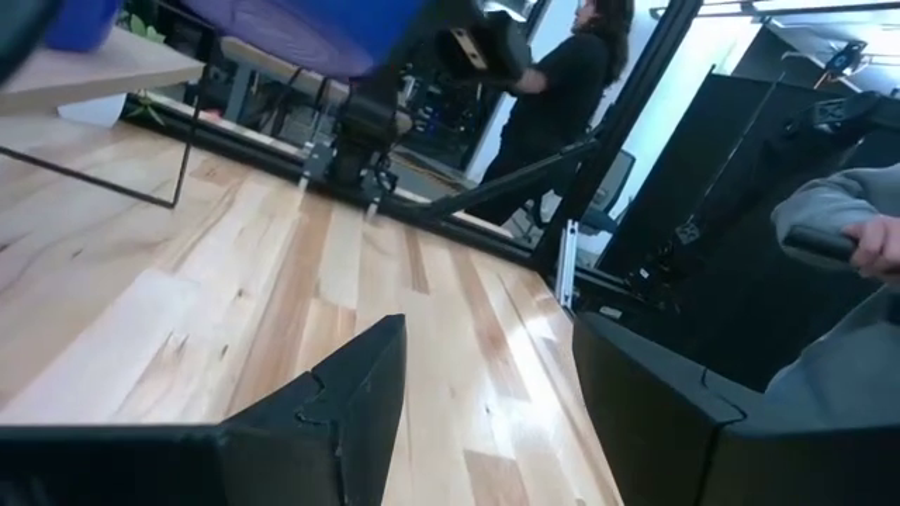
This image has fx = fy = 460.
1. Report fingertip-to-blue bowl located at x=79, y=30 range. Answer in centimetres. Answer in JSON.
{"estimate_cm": 33.7}
